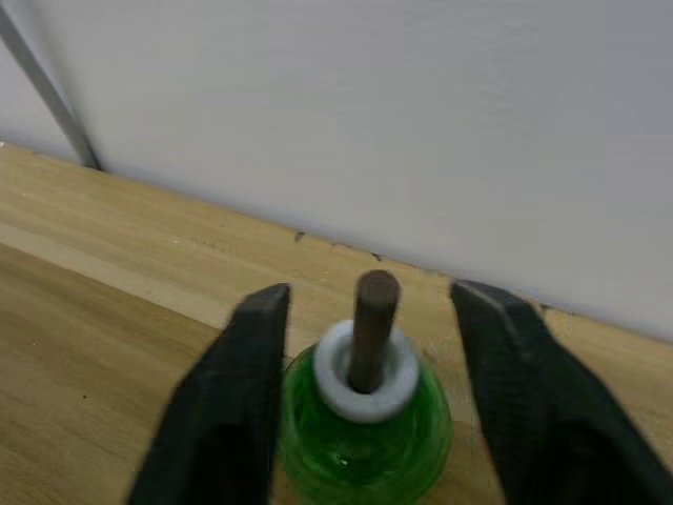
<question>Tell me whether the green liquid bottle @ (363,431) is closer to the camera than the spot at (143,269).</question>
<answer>yep</answer>
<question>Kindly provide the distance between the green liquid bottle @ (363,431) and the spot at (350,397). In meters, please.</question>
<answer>approx 0.010 m</answer>
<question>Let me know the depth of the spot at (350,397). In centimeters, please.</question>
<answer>It's about 8.4 cm away.</answer>
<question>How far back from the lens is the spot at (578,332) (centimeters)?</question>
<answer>About 14.5 cm from the camera.</answer>
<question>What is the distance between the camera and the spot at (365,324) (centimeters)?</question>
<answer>It's about 7.7 cm away.</answer>
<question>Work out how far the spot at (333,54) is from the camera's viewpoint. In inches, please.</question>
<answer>Depth: 5.5 in.</answer>
